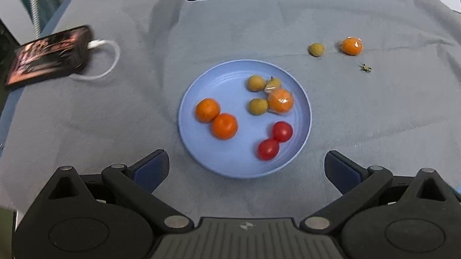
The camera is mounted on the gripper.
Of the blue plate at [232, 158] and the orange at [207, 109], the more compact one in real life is the orange.
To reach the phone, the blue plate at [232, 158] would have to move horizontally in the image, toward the left.
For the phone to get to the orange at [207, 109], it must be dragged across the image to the right.
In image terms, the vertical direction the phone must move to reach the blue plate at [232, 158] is down.
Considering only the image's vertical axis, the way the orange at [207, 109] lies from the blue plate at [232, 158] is up.
